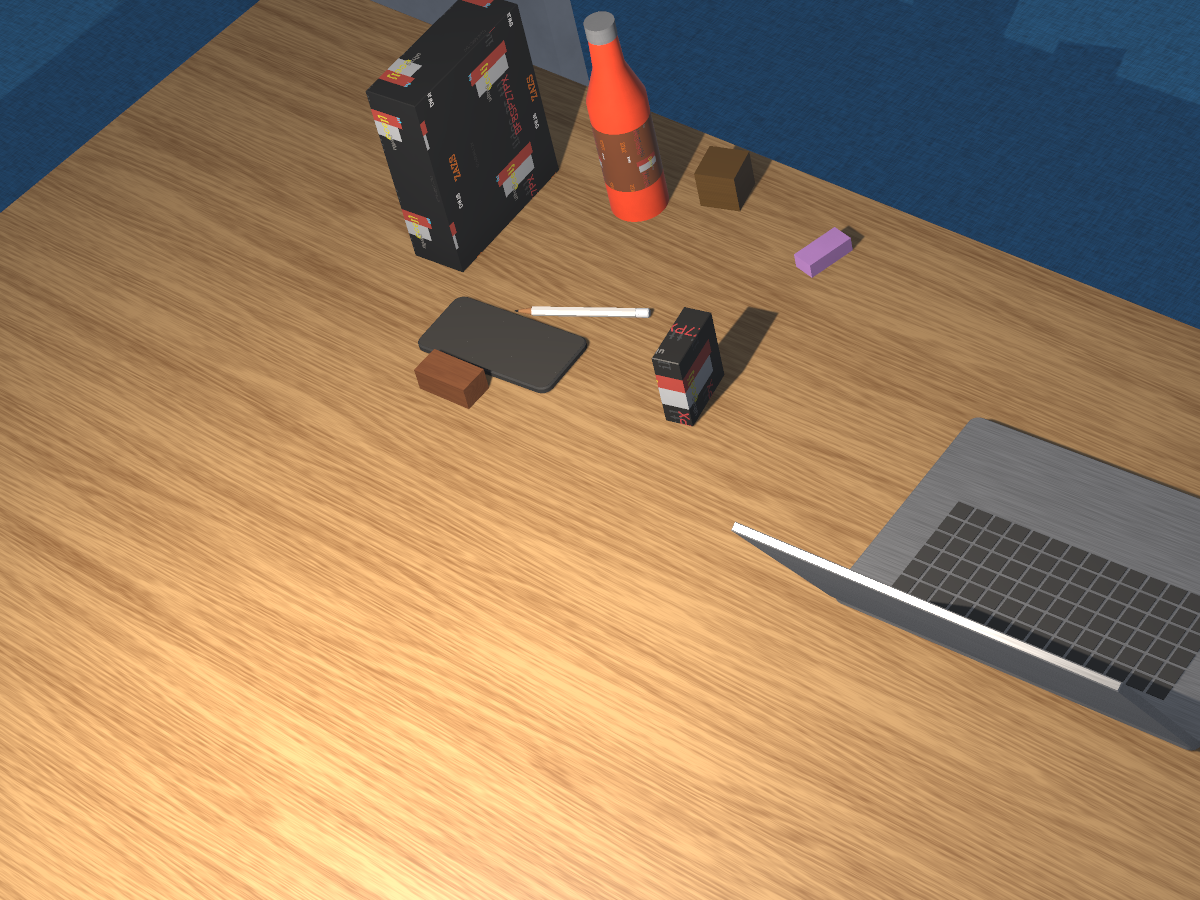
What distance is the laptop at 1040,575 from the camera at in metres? Somewhere near 2.5 m.
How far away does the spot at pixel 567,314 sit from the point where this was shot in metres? Its depth is about 2.8 m.
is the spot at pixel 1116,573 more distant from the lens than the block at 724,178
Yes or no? No.
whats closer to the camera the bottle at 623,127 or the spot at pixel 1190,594 The spot at pixel 1190,594 is the nearer one.
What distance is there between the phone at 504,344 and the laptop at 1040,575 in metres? approx 0.6 m
